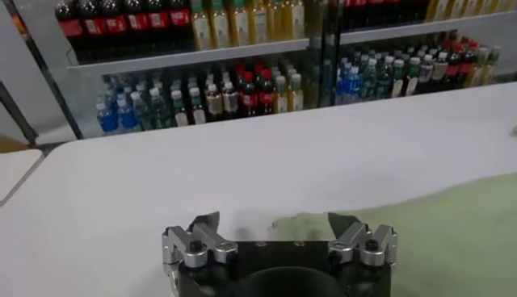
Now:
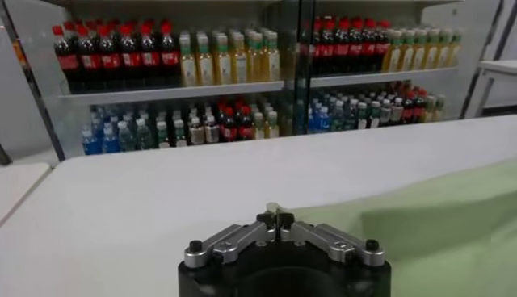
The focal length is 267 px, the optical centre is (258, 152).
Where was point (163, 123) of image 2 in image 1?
[178, 92]
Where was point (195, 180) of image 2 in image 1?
[208, 169]
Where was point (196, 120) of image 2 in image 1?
[213, 87]
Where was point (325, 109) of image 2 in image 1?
[356, 69]
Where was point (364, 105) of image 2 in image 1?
[401, 62]
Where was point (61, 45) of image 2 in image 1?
[62, 9]
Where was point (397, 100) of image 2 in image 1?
[440, 55]
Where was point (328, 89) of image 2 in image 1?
[359, 46]
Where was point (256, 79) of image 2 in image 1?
[277, 38]
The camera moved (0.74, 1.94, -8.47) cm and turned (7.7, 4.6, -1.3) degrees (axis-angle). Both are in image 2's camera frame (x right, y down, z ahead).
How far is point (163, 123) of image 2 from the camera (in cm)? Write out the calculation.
In image 1: (178, 92)
Lens distortion: small
Without the rotation = (178, 92) rotated by (-7.7, -4.6, 1.3) degrees = (157, 126)
Disparity in x = 157 − 163 = -6 px, too small to triangulate
Depth ≈ 113.7 cm
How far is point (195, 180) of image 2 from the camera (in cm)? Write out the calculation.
In image 1: (208, 169)
Lens distortion: small
Without the rotation = (208, 169) rotated by (-7.7, -4.6, 1.3) degrees = (183, 205)
Disparity in y = 205 − 180 = 25 px
Pixels from centre = 205 − 152 = 53 px
Depth = (focal length × move down − pixels from centre × move ahead) ÷ disparity = (267 × 1.94 − 53 × (-8.47)) ÷ 25 = (517.98 − (-448.91)) ÷ 25 = 966.89 ÷ 25 = 38.7 cm
